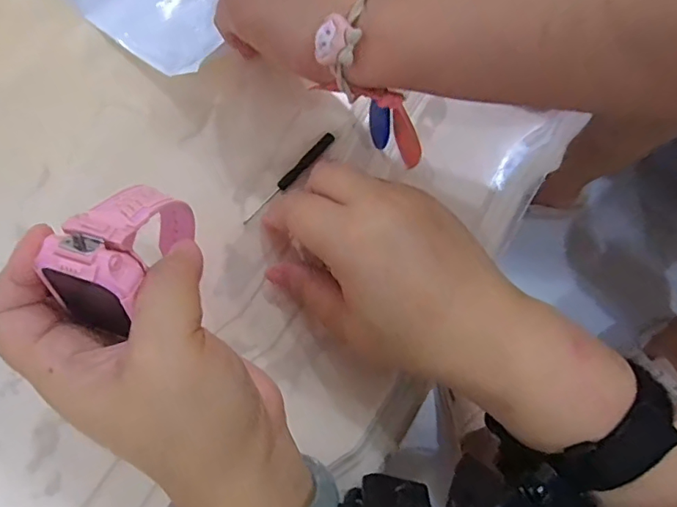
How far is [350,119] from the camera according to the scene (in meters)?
0.312

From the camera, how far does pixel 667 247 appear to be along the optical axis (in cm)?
86.9

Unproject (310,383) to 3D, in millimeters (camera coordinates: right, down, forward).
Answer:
(-16, 72, 276)

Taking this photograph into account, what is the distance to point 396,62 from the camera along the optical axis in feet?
0.722

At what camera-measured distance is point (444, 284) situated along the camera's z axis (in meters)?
0.220

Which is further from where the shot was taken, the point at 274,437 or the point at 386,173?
the point at 386,173

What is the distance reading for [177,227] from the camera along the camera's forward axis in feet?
0.864

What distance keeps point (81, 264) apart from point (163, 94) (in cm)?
17.1

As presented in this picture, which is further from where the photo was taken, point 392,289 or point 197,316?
point 392,289

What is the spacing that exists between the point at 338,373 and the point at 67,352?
14.1cm

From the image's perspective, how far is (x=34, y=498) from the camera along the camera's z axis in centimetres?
24.7

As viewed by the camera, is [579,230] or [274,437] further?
[579,230]

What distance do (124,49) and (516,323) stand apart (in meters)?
0.277

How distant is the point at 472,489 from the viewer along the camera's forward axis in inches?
9.39

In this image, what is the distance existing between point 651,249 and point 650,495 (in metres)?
0.745

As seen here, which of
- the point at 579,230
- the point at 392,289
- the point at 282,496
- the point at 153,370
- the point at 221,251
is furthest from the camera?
the point at 579,230

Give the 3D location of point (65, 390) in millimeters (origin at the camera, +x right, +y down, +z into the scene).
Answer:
(-101, 51, 179)

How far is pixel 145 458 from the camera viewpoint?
17.5cm

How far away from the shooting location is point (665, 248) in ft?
2.854

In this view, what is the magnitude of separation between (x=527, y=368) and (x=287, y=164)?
0.171 meters

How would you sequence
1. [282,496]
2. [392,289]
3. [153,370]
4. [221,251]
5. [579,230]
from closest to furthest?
[153,370]
[282,496]
[392,289]
[221,251]
[579,230]

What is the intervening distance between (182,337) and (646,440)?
19.9 centimetres

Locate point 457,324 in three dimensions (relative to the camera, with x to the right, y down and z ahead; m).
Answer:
(0.050, 0.030, 0.219)
